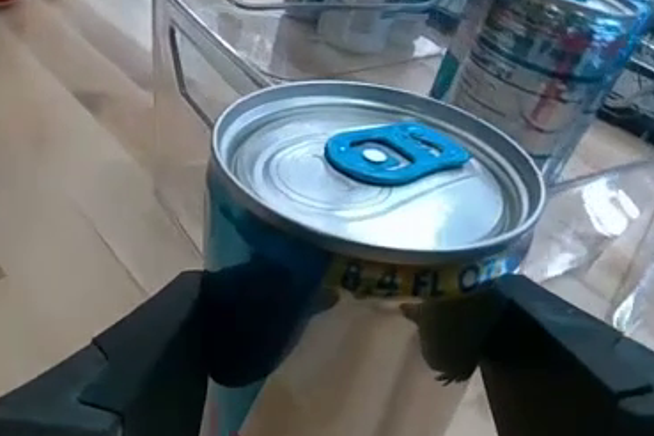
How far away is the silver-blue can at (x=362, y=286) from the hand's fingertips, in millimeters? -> The fingertips are 35 mm from the silver-blue can at (x=362, y=286).
